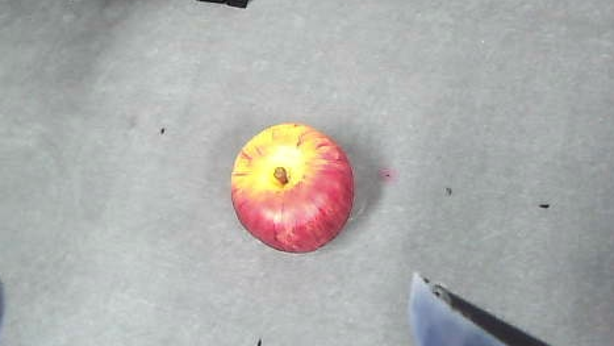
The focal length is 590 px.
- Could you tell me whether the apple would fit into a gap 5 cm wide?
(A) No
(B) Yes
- (A) No
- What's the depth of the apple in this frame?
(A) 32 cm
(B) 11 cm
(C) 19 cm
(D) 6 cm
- (A) 32 cm
